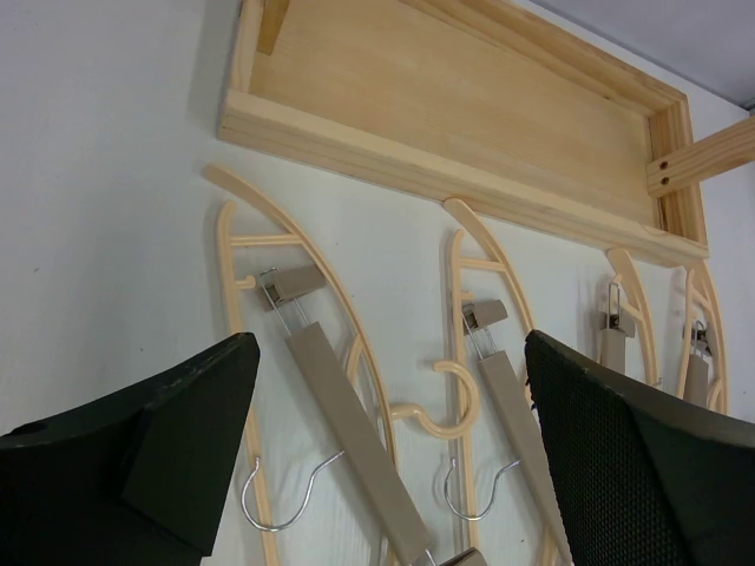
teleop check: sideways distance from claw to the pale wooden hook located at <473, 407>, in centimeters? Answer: 7.7 centimeters right
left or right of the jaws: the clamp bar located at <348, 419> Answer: left
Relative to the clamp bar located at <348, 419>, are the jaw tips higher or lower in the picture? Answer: higher
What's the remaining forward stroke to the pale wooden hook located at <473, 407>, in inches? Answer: 3.8 inches
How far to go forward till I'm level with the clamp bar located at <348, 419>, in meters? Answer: 0.060 meters
